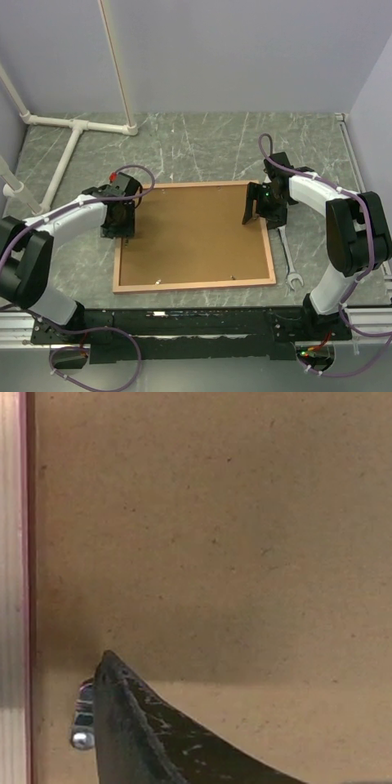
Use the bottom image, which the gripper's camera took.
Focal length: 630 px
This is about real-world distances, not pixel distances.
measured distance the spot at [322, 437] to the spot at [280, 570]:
3.1 cm
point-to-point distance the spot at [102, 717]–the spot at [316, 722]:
7.0 cm
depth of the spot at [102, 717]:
12.8 cm
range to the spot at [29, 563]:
14.1 cm
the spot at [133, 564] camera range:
14.7 cm
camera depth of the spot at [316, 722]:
17.7 cm
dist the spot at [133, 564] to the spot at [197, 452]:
2.9 cm
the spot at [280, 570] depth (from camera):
15.3 cm
